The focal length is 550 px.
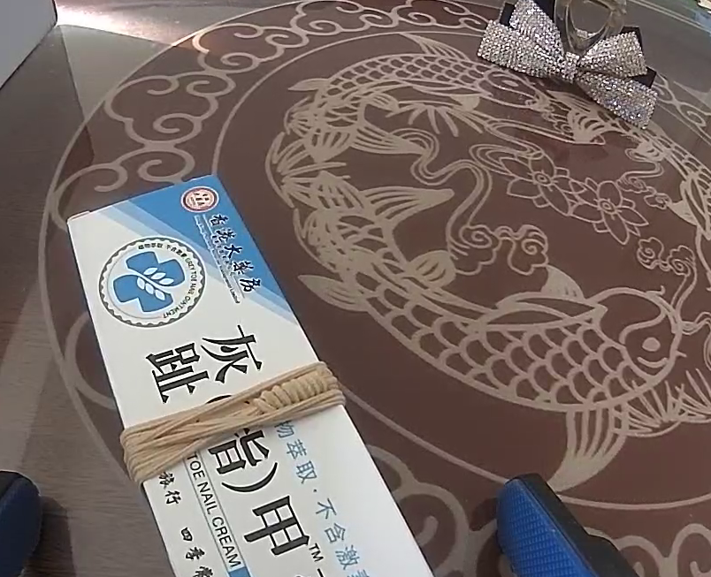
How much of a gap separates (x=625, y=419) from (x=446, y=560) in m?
0.065

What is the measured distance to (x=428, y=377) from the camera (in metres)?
0.134

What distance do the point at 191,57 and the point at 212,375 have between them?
0.563ft

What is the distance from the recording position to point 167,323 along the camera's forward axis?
0.344 ft

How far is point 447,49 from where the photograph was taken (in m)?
0.246

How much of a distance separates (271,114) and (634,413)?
15.7 cm

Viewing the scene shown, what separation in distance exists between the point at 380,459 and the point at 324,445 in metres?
0.029

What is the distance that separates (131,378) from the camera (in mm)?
97

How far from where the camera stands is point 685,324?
15.9 cm

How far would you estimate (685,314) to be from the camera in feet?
0.531

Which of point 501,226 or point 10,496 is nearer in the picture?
point 10,496

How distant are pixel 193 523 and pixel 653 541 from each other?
0.369ft

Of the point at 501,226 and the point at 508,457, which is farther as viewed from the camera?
the point at 501,226

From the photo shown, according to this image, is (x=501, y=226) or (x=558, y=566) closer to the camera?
(x=558, y=566)

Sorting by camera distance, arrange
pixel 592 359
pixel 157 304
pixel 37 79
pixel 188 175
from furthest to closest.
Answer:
1. pixel 37 79
2. pixel 188 175
3. pixel 592 359
4. pixel 157 304

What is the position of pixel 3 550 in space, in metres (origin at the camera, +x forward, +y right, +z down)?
(0.078, -0.065, 0.050)

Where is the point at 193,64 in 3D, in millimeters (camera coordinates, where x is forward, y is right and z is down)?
(212, -66, -97)

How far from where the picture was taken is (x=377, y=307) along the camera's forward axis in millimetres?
145

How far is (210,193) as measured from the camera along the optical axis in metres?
0.128

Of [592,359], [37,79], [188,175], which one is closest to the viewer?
[592,359]

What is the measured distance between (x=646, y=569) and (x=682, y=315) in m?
0.088

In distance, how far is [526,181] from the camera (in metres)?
0.189

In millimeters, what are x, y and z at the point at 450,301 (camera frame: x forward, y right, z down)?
(150, 27, 3)
